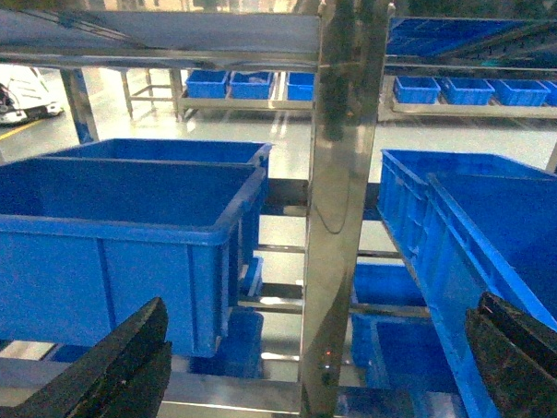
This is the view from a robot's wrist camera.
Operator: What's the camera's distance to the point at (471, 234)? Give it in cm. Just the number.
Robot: 40.1
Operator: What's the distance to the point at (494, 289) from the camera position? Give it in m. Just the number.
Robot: 0.339
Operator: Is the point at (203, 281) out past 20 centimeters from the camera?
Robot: Yes
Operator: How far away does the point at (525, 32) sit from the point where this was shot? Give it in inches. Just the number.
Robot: 13.8
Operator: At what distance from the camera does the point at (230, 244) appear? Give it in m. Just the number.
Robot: 0.474
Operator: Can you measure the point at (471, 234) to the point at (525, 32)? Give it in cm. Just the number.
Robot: 20.4
